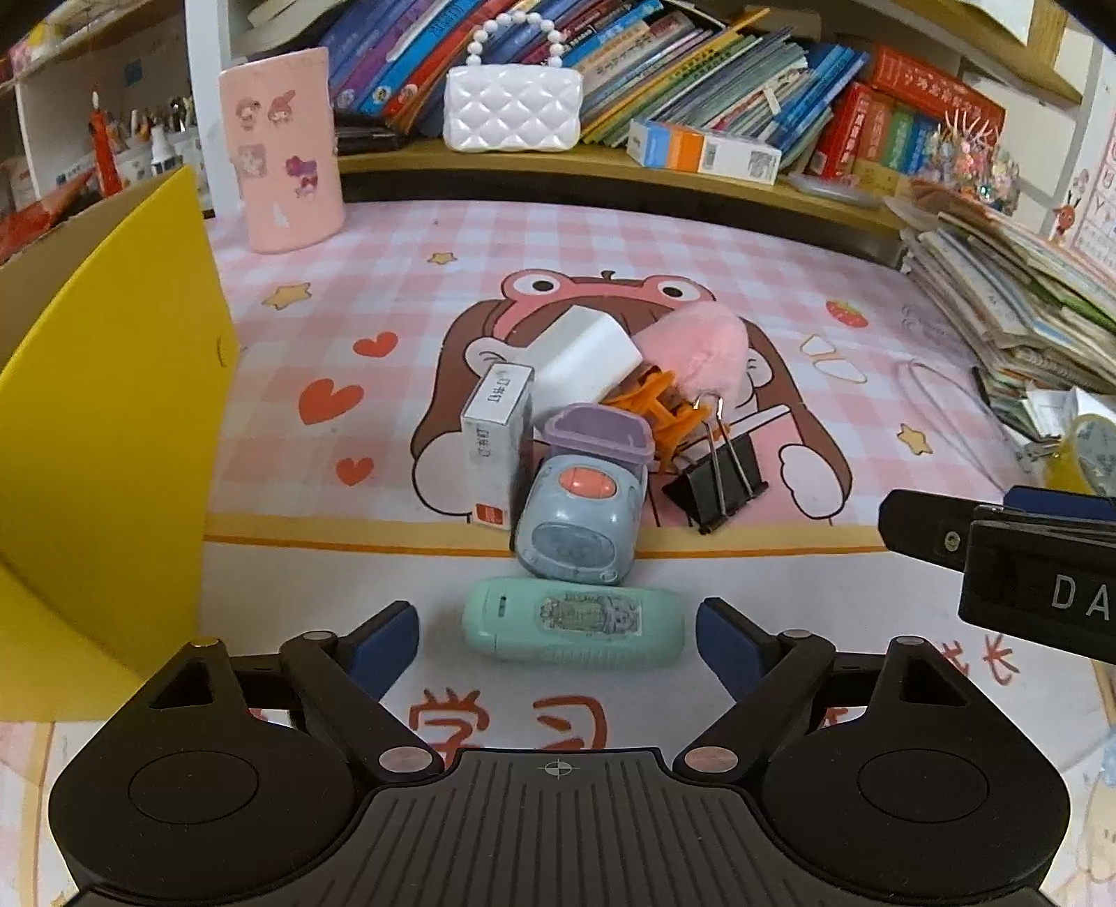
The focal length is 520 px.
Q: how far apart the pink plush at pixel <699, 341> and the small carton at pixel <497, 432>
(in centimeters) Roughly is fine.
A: ~9 cm
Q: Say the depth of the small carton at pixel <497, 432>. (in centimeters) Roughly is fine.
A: ~16 cm
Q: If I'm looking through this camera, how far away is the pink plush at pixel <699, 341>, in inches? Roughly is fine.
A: ~7 in
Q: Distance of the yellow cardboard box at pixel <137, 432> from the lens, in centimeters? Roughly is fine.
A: ~13 cm
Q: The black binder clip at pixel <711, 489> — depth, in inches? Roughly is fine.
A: ~8 in
